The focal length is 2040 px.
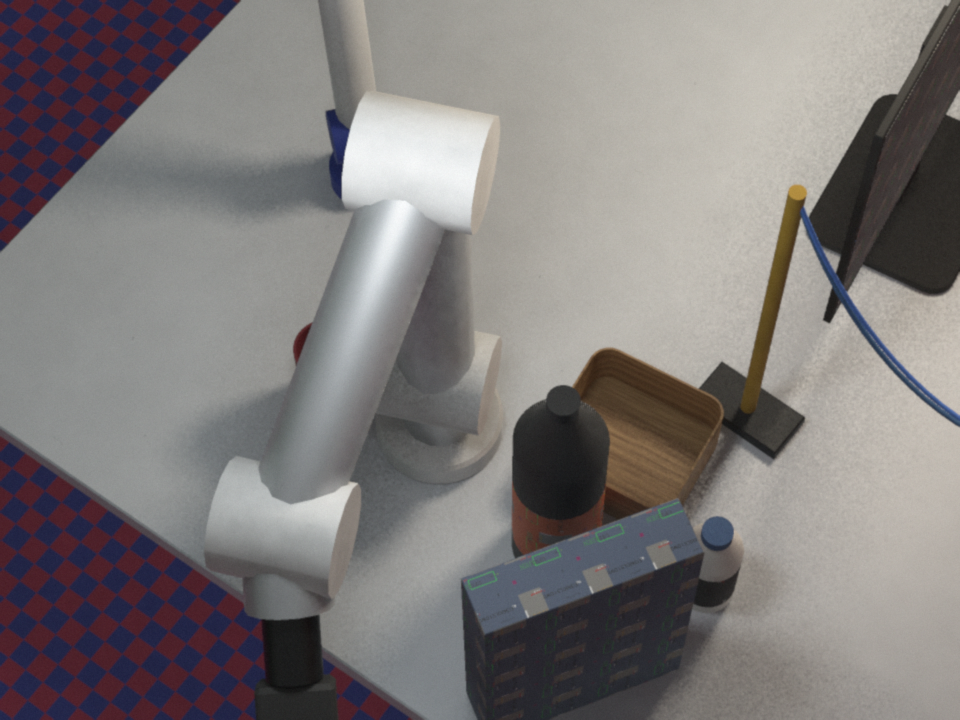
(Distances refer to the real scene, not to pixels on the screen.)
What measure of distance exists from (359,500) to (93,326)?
1.782ft

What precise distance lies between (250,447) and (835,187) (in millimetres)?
696

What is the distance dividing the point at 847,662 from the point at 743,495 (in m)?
0.200

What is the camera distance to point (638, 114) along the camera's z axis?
90.20 inches

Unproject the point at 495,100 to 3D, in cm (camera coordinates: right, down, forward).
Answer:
(1.7, -29.2, 230.2)

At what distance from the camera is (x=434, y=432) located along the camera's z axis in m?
2.032

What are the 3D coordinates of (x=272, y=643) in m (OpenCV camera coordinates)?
(-0.175, 0.239, 1.721)

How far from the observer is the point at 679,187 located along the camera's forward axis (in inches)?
88.35

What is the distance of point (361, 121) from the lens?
64.19 inches

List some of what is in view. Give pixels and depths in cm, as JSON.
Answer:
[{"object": "monitor", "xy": [894, 155], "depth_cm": 187.7}, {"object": "bottle", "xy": [717, 564], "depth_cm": 191.7}]

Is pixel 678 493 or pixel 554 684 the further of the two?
pixel 678 493

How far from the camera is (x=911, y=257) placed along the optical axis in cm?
218.7

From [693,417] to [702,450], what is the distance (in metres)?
0.089

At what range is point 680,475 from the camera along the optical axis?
6.807 ft

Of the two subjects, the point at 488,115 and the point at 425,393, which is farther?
the point at 425,393

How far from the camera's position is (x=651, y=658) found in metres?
1.916

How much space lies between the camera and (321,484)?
5.529ft

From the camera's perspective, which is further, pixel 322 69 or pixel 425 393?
pixel 322 69
